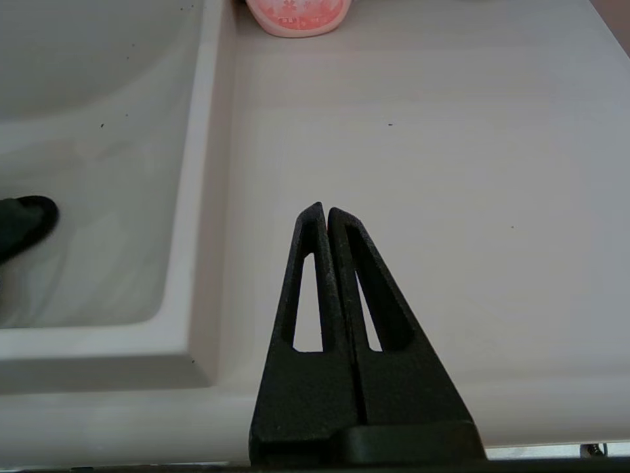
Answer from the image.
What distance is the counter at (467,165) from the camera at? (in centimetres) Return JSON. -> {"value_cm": 33.1}
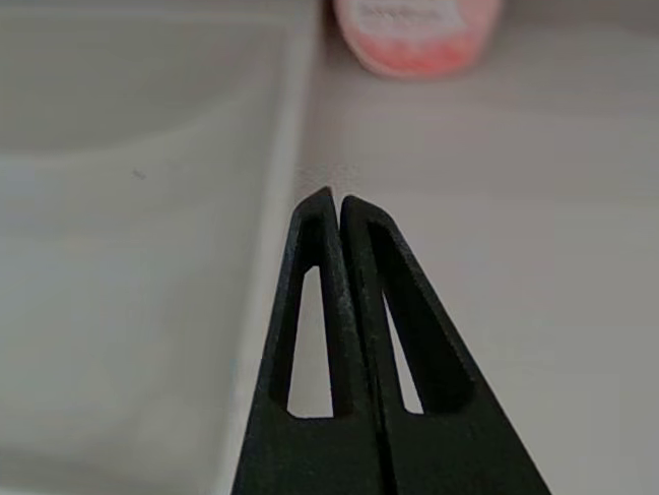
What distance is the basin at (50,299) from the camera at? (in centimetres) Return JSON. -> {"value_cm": 44.6}
